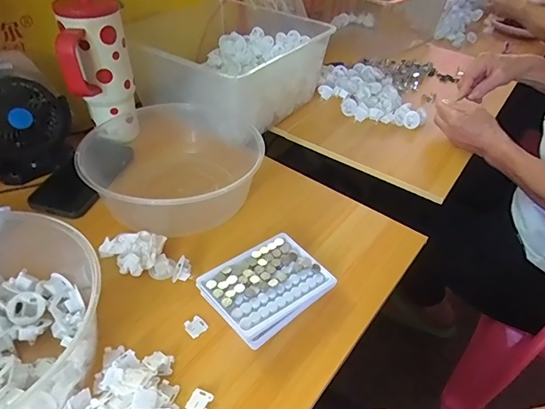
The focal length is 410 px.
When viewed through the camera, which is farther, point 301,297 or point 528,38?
point 528,38

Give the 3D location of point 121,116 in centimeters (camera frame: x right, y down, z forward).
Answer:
(-24.3, -14.2, 67.4)

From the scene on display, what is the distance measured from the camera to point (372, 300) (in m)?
0.481

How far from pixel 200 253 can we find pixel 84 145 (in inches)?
8.27

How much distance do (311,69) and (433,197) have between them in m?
0.351

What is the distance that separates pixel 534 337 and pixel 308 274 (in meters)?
0.497

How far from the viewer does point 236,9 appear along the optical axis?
88.3 cm

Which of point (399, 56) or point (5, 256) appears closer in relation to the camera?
point (5, 256)

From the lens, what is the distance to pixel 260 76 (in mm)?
696

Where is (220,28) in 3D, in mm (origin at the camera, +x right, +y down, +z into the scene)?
(-114, -386, 900)

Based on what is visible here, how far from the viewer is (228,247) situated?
571 millimetres

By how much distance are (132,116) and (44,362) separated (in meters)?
0.408

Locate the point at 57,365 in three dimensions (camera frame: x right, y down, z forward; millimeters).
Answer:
(-190, 143, 372)

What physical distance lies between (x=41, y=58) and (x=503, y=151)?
735 mm

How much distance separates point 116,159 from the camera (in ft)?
2.052

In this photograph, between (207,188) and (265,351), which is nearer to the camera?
(265,351)

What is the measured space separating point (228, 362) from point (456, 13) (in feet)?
4.925

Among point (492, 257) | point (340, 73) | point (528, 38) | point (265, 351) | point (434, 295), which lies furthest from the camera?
point (528, 38)

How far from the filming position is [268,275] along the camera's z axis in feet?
1.529

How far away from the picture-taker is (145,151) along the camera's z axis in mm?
670

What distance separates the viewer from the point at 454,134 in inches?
27.61

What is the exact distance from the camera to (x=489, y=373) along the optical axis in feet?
2.706

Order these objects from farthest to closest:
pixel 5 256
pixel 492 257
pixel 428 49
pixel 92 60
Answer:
pixel 428 49
pixel 492 257
pixel 92 60
pixel 5 256
